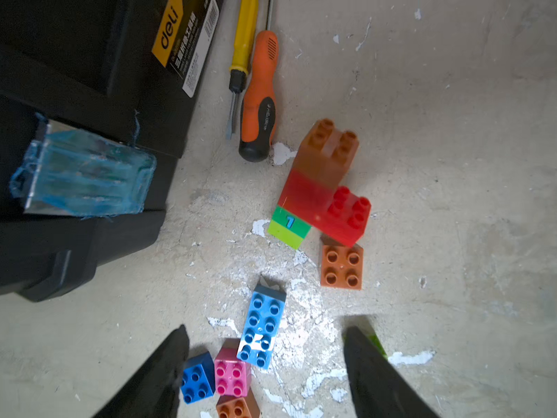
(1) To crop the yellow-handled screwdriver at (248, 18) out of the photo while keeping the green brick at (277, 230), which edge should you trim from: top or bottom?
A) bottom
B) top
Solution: B) top
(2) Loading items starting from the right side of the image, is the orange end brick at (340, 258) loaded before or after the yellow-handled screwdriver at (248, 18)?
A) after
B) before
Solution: B) before
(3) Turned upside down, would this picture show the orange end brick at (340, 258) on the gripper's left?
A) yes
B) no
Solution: A) yes
